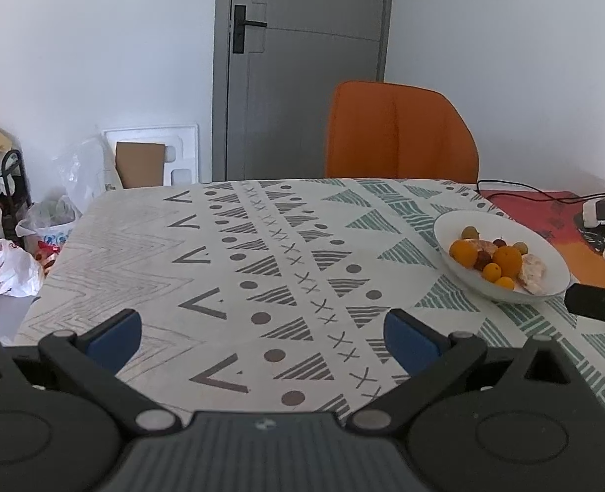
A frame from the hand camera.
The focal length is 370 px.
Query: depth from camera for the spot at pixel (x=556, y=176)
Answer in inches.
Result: I'd estimate 36.6 in.
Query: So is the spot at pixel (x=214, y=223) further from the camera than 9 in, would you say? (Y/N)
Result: Y.
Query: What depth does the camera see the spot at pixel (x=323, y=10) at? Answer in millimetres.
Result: The spot at pixel (x=323, y=10) sits about 1529 mm away.
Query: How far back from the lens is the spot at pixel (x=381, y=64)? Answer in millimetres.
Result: I'd say 1759 mm.
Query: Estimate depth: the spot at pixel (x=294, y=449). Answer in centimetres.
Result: About 5.4 cm.
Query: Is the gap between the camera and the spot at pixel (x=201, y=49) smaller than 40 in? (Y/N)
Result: N.
